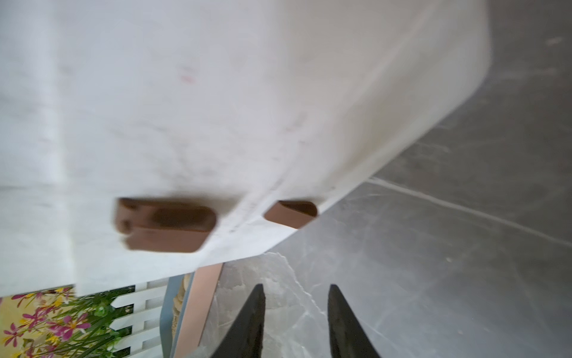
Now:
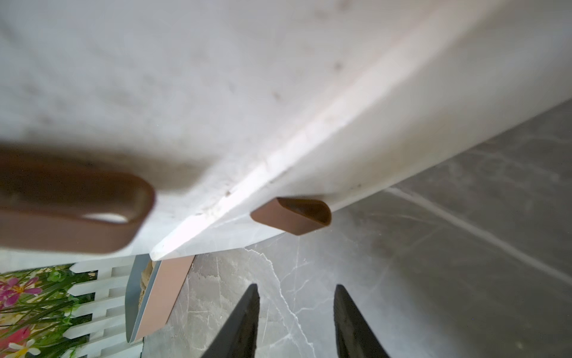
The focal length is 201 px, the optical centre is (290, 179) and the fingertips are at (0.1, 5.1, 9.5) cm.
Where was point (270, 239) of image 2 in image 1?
[283, 240]
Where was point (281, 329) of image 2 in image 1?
[299, 309]
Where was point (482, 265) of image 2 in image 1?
[420, 214]
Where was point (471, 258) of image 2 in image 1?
[413, 212]
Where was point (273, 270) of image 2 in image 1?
[288, 263]
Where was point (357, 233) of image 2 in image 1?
[344, 215]
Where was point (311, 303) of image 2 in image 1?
[319, 279]
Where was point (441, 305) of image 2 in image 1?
[402, 249]
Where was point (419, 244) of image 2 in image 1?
[383, 211]
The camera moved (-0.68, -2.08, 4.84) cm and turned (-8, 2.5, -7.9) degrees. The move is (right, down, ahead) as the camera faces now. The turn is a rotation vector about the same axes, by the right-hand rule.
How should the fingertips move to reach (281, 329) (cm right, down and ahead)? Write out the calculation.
Same point in image 1: (299, 309)
Lens distortion: small
With the camera's turn undone = (299, 309) rotated by (8, -2.5, 7.9) degrees = (275, 272)
Parallax in y = 272 − 329 = -57 px
Pixels from centre = 272 − 179 = 93 px
Depth = (focal length × move down − pixels from centre × move ahead) / parallax = (201 × (-2.08) − 93 × 4.84) / (-57) = (-418.08 − 450.12) / (-57) = -868.2 / (-57) = 15.2 cm
Right of the camera ≈ -0.7 cm
Down from the camera ≈ 10.6 cm
From the fingertips = (right, down, depth) − fingertips = (-0.7, 10.6, 15.2) − (0.1, 5.1, 9.5) = (-0.8, 5.5, 5.7) cm
Is that point where the fingertips would close? no
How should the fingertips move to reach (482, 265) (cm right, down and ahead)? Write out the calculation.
Same point in image 1: (420, 214)
Lens distortion: small
With the camera's turn undone = (420, 214) rotated by (8, -2.5, 7.9) degrees = (402, 201)
Parallax in x = 402 − 482 = -80 px
Pixels from centre = 402 − 290 = 112 px
Depth = (focal length × move right − pixels from centre × move ahead) / parallax = (201 × (-0.68) − 112 × 4.84) / (-80) = (-136.68 − 542.08) / (-80) = -678.76 / (-80) = 8.5 cm
Right of the camera ≈ 8.1 cm
Down from the camera ≈ 3.4 cm
From the fingertips = (right, down, depth) − fingertips = (8.1, 3.4, 8.5) − (0.1, 5.1, 9.5) = (8.0, -1.7, -1.0) cm
Is that point where the fingertips would close? no
